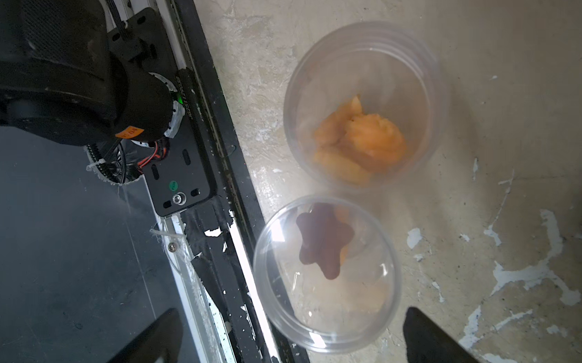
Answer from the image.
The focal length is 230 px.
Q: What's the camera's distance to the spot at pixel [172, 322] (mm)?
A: about 87 millimetres
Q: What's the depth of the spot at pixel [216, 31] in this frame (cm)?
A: about 24.4 centimetres
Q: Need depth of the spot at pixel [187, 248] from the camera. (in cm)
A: about 24.4 centimetres
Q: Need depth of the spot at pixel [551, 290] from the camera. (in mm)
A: about 179 millimetres
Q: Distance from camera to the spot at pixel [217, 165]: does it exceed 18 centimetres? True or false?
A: true
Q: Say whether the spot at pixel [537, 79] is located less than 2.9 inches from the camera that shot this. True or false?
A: false
